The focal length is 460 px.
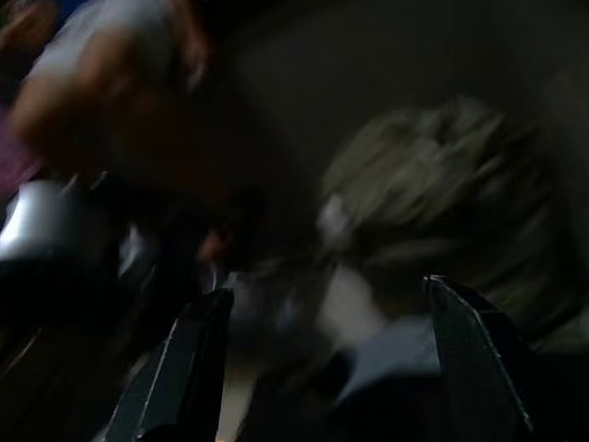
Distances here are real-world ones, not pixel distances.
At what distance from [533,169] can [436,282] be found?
37.22 inches

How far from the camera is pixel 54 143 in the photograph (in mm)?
936

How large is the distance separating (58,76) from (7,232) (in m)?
0.814

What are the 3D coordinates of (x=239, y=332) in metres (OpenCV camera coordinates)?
(-0.039, 0.079, 0.318)

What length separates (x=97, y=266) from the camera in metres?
0.247

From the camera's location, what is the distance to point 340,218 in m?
1.017

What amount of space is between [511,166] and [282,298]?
718 millimetres

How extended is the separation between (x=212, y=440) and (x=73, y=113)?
1.004 meters

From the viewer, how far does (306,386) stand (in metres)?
0.345

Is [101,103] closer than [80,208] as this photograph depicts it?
No

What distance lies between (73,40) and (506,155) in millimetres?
943

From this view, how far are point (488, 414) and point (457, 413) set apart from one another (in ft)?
0.044

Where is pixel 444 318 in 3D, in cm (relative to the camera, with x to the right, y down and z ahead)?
(3.4, 2.2, 10.3)

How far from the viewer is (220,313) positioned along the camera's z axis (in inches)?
3.92

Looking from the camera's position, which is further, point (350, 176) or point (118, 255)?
point (350, 176)

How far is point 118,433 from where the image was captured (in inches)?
2.59

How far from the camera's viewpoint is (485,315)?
0.088 m

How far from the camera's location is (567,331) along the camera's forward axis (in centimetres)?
94.4

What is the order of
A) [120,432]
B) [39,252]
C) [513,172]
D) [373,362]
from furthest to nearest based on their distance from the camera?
[513,172], [373,362], [39,252], [120,432]

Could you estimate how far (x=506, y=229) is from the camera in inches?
36.16

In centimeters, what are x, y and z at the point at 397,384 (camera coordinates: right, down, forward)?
(7.8, 12.3, 33.7)

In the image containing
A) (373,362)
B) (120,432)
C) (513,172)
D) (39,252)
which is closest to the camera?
(120,432)

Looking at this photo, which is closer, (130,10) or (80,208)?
(80,208)
